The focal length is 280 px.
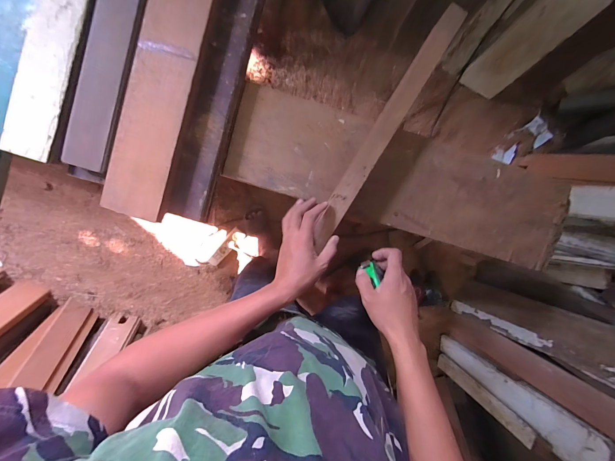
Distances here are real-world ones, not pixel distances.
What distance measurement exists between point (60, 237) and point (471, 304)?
1883 mm

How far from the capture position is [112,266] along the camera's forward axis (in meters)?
1.280

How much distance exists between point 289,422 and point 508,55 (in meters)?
1.302

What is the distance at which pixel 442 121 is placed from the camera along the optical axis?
117.4 centimetres

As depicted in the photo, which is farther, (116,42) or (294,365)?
(116,42)

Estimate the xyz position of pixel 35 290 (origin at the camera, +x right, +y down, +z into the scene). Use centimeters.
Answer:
(-118.5, 26.4, 123.0)

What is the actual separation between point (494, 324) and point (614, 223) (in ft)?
1.795

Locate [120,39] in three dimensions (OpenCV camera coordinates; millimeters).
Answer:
(-331, -339, 501)

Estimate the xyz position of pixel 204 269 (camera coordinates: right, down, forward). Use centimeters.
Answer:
(-48.3, 18.3, 132.8)

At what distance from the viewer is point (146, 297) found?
1.312 meters

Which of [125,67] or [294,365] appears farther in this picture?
[125,67]

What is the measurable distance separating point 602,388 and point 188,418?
1.194 m

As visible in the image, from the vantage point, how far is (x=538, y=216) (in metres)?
0.626

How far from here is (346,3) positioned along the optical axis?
100.6 centimetres

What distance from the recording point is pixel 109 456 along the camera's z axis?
0.192m

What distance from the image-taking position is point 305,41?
1.024m

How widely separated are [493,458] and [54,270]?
2.073m

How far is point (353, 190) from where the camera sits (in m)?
0.531

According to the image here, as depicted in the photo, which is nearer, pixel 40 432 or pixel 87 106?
pixel 40 432

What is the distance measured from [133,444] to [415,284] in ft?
4.022

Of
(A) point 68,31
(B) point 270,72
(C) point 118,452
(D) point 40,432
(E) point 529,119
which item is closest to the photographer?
(C) point 118,452

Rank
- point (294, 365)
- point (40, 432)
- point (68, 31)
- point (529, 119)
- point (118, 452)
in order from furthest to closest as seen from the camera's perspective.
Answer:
point (529, 119)
point (68, 31)
point (294, 365)
point (40, 432)
point (118, 452)

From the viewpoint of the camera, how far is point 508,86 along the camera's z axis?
1.111 metres
